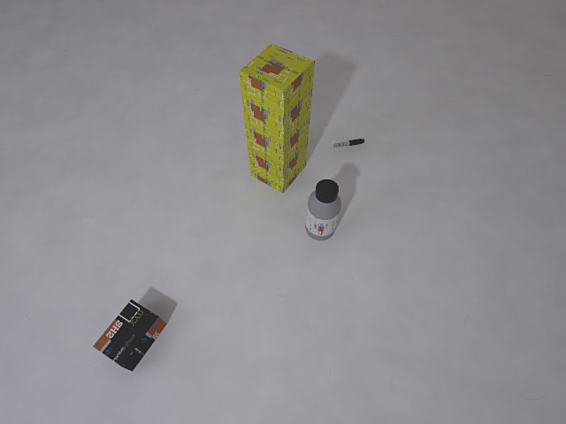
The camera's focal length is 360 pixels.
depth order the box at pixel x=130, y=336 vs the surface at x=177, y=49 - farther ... the surface at x=177, y=49
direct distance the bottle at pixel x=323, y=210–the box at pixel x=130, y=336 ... 28.6 cm
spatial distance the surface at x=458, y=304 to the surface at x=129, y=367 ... 43.4 cm
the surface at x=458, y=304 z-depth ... 48.8 cm
